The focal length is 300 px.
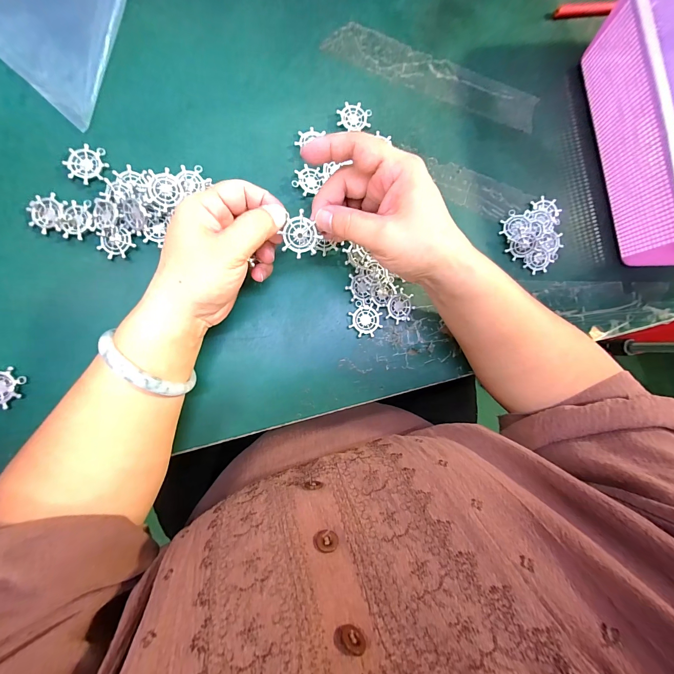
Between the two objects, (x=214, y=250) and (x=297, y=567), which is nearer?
(x=297, y=567)

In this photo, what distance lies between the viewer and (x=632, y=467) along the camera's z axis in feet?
0.623

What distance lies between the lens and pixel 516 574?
15.2 centimetres

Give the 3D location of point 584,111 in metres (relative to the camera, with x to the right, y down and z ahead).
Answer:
(0.274, -0.249, 0.334)

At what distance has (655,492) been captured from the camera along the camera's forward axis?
0.171 meters

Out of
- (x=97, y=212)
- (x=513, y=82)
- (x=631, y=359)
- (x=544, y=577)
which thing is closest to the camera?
(x=544, y=577)

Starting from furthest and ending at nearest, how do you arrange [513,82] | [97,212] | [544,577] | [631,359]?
[631,359]
[513,82]
[97,212]
[544,577]

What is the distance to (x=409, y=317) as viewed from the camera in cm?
29.4

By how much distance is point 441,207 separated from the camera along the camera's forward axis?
206 millimetres

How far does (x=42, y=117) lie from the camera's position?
0.259 metres

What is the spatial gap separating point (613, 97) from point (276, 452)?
0.490 metres

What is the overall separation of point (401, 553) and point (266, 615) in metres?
0.076

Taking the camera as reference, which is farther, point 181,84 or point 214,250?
point 181,84

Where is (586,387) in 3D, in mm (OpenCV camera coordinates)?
(201, 41, 243)

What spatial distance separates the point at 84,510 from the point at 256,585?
12.5 cm

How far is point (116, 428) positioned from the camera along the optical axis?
0.645 ft

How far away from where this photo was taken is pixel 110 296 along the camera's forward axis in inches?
10.23

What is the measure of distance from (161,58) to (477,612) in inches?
18.51

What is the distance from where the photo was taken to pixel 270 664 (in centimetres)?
12.7

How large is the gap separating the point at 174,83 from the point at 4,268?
0.219 metres

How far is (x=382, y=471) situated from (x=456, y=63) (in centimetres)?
40.7

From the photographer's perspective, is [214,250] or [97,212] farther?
[97,212]

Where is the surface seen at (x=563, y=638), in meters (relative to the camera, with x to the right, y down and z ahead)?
(0.099, 0.132, 0.131)
